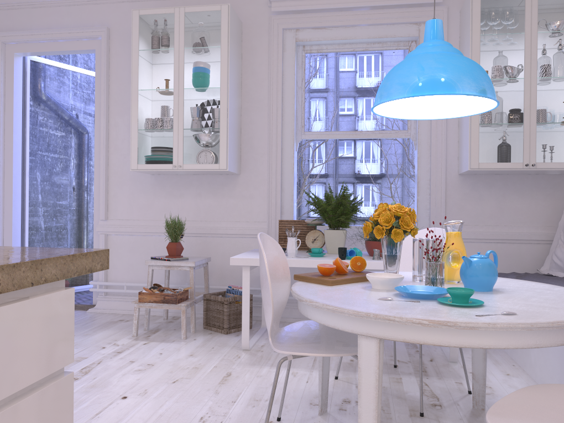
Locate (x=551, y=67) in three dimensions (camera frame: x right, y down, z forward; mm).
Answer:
(1894, -1012, 3452)

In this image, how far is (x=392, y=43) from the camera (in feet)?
13.6

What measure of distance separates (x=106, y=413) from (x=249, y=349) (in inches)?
46.2

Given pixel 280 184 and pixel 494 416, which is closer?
pixel 494 416

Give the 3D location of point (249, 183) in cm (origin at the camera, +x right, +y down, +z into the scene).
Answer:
(-28, -24, 421)

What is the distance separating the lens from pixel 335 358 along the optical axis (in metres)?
3.10

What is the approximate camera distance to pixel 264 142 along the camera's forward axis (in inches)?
165

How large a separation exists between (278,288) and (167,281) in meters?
2.27

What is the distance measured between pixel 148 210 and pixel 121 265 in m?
0.55

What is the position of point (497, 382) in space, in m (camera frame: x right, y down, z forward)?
(1.18, 0.94, 2.68)

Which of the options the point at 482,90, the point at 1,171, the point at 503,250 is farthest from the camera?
the point at 1,171

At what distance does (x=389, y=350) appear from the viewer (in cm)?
328

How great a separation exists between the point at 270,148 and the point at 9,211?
101 inches

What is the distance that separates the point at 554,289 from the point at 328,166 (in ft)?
18.4

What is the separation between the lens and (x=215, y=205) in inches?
168

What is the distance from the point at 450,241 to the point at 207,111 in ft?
7.84

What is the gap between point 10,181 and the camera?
464 centimetres

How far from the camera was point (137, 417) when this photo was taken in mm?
2186

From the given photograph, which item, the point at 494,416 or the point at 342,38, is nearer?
the point at 494,416

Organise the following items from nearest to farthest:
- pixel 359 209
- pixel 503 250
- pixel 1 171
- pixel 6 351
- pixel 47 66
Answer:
1. pixel 6 351
2. pixel 359 209
3. pixel 503 250
4. pixel 1 171
5. pixel 47 66

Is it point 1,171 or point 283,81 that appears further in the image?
point 1,171

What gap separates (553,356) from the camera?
246cm

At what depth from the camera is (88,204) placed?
541cm
